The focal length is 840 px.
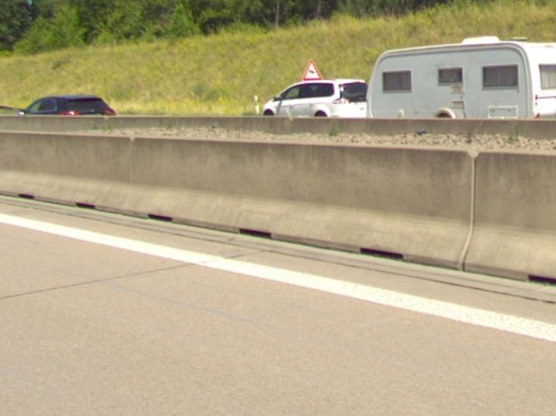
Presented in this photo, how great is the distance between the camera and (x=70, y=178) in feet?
43.8

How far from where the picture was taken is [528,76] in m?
20.5

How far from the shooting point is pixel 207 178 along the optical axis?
1039cm

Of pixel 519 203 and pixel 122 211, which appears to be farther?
pixel 122 211

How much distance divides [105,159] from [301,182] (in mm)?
4286

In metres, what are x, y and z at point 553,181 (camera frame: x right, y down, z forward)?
(2.17, -0.18, 6.44)

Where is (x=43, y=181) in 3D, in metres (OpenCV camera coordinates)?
(-3.47, -0.45, 13.93)

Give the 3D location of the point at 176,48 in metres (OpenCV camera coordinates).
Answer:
(-7.48, -11.85, 65.83)

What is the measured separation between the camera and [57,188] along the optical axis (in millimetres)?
13472

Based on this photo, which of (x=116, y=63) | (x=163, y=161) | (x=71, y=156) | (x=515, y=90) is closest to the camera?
(x=163, y=161)

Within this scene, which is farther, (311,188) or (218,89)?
(218,89)

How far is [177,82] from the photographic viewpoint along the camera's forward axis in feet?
193

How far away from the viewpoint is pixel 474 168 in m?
7.11

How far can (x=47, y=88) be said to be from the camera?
7465 cm

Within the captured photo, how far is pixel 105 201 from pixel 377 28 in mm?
38214

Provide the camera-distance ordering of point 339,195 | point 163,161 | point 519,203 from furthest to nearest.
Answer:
point 163,161 > point 339,195 > point 519,203

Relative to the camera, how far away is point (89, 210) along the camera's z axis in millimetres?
12346

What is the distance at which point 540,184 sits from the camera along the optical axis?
21.4ft

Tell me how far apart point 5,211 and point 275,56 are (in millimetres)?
41848

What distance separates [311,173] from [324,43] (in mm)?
43574

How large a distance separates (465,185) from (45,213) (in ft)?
23.3

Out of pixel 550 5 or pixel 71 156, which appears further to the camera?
pixel 550 5

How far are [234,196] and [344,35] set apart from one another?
4188cm
